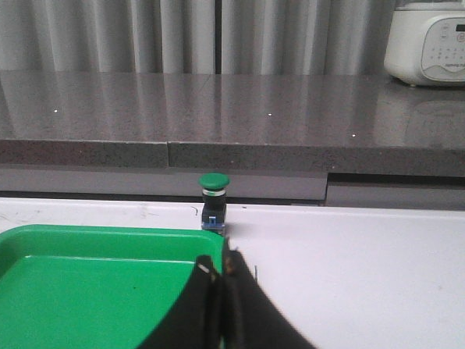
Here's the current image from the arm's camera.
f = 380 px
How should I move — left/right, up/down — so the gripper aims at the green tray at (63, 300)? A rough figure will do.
Adjust 6 inches left and 7 inches down.
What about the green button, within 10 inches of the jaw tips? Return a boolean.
False
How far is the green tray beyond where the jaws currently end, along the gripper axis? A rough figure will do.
8 inches more.
